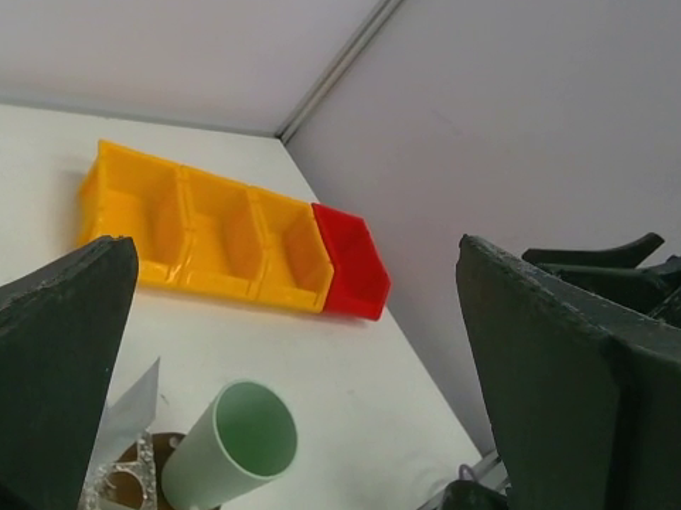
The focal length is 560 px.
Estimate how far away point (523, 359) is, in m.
0.105
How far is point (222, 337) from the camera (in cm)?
72.4
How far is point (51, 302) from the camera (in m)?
0.101
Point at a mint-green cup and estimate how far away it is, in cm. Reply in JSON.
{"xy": [242, 432], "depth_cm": 53.1}
